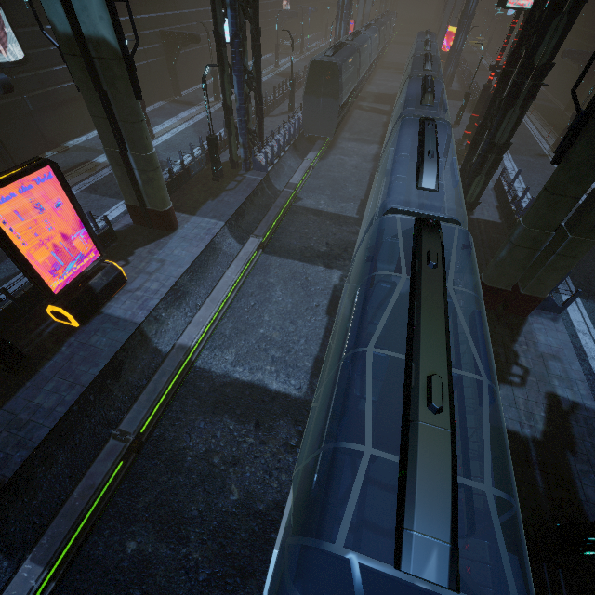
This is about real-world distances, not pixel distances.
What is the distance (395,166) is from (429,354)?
9371 mm

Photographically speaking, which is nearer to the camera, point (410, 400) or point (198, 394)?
point (410, 400)

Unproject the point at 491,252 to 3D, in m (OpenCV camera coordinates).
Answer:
(9.31, -2.17, 14.29)

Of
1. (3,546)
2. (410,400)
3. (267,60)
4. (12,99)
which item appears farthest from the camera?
(267,60)

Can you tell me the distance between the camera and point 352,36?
26188 mm

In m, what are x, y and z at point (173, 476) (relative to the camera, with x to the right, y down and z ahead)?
(-3.51, 5.06, 8.41)

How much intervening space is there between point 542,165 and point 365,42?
22115 millimetres

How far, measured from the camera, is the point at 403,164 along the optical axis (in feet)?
36.7

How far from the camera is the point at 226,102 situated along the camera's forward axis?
646 inches

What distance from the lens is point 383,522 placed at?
4.52m

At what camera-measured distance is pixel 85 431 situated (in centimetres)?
872

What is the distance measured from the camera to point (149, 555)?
286 inches

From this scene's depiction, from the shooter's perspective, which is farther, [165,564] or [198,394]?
[198,394]

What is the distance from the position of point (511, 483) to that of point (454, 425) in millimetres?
6389

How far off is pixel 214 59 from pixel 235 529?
1736 inches

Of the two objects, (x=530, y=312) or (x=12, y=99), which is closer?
(x=530, y=312)

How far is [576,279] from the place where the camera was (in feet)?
43.3

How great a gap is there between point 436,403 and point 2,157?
82.3ft

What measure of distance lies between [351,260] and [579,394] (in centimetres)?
976

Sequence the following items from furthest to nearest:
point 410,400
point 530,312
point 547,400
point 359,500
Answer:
point 530,312, point 547,400, point 359,500, point 410,400

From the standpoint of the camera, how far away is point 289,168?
2133 centimetres

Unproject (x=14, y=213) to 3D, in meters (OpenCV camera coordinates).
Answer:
(-14.13, -4.20, 14.85)

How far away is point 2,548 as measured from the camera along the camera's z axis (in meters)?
6.97
